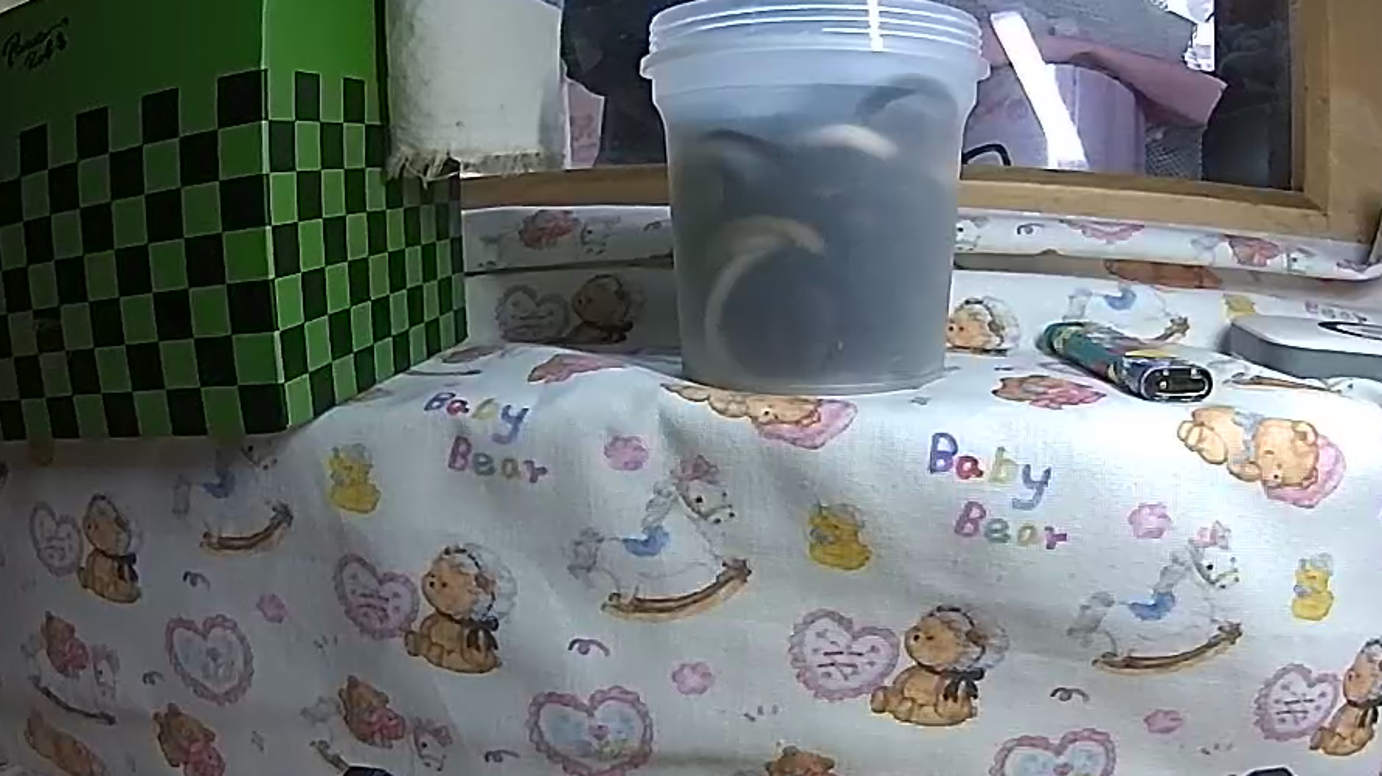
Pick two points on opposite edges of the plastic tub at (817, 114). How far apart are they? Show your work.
Physical span ≈ 7.6 cm
Edge pixels: (672, 197), (956, 188)
Span in the image = √((956 - 672)² + (197 - 188)²) = 284 px
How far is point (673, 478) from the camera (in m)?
0.237
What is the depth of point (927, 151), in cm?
23.5
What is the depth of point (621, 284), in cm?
32.9
